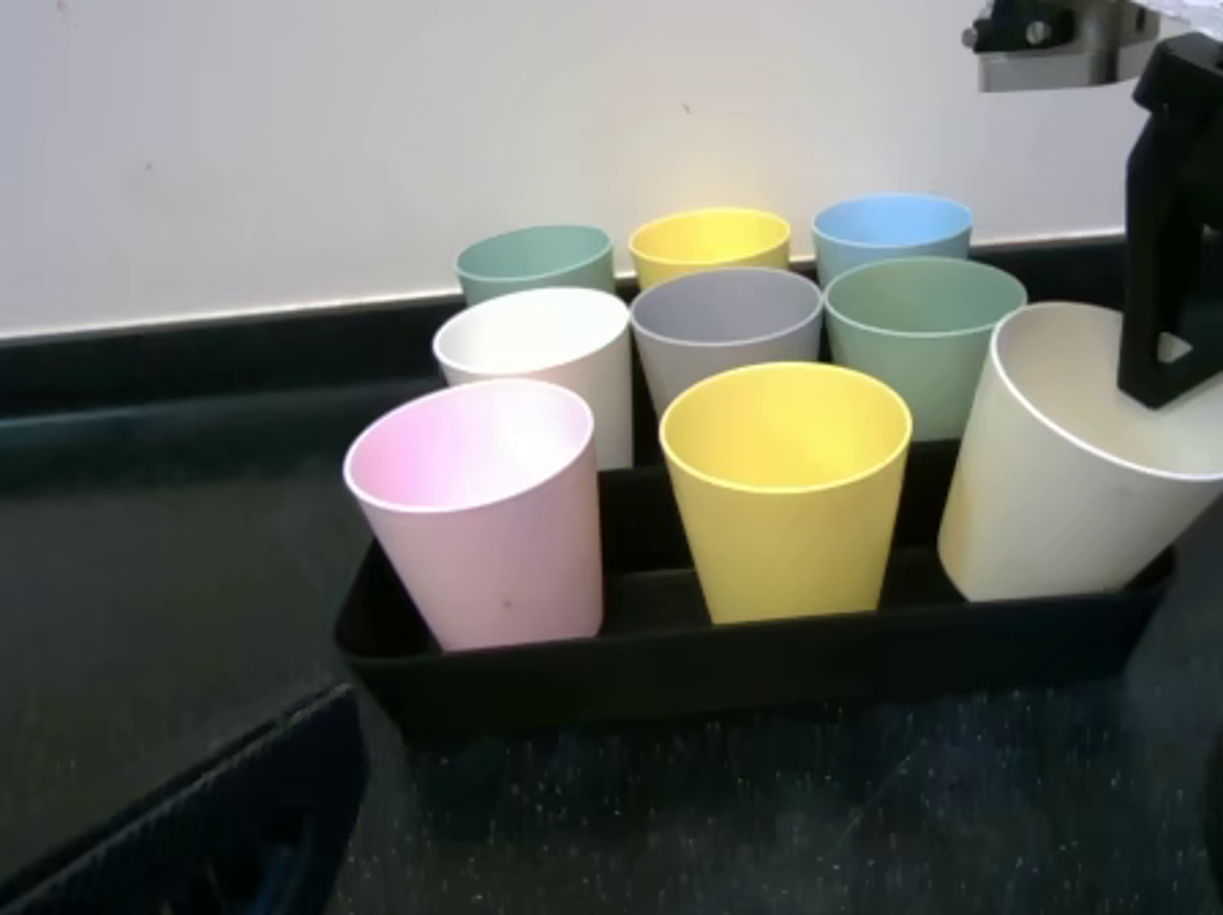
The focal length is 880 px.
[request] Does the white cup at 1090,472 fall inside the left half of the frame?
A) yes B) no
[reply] B
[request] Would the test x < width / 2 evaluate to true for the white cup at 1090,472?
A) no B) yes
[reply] A
